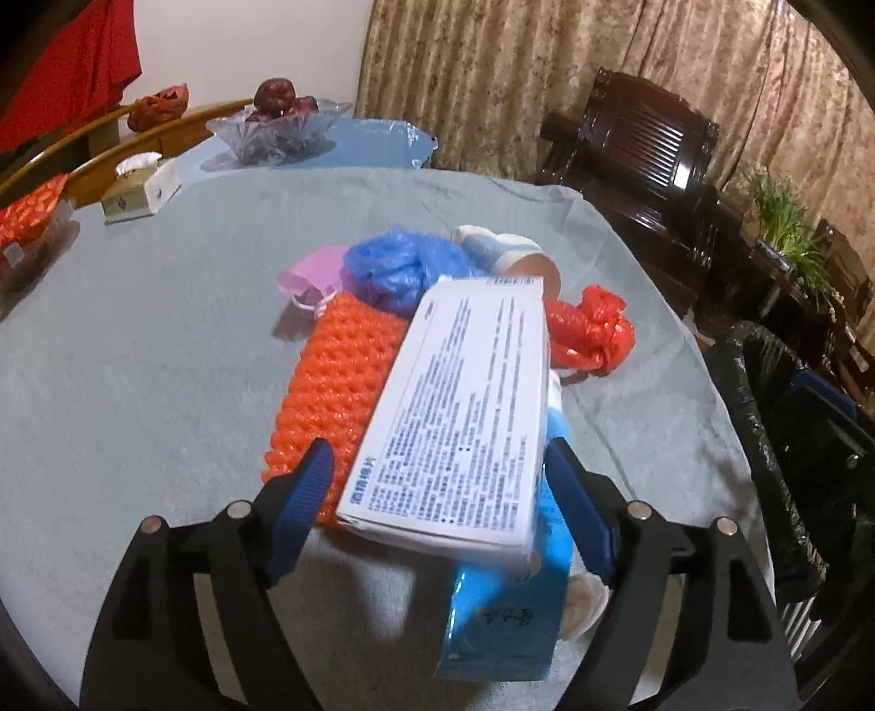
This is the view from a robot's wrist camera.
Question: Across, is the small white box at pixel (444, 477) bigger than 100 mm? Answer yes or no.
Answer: No.

